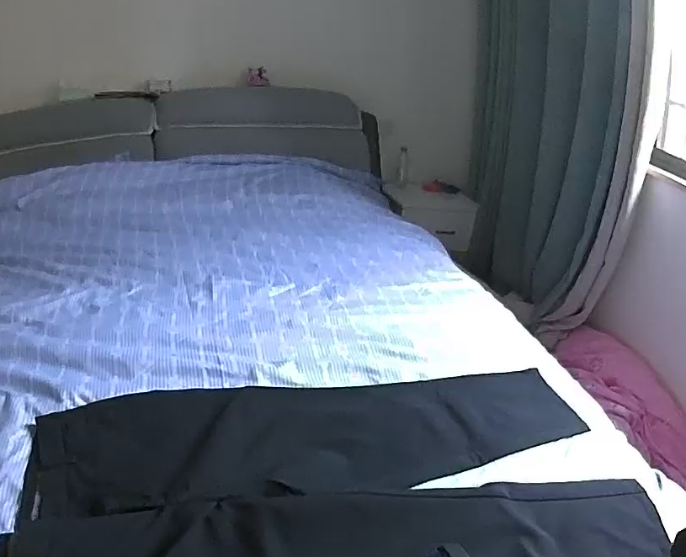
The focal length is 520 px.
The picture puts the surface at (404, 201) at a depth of 2.42 m.
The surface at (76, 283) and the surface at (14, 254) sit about 0.36 m from each other.
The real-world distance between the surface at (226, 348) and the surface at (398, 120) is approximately 1.92 m.
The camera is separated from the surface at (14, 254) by 1.27 m.
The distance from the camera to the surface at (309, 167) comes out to 2.04 m.
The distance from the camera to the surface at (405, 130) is 2.55 m.
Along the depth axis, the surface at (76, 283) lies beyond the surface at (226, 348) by 0.19 m.
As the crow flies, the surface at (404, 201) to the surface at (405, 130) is 0.40 m.
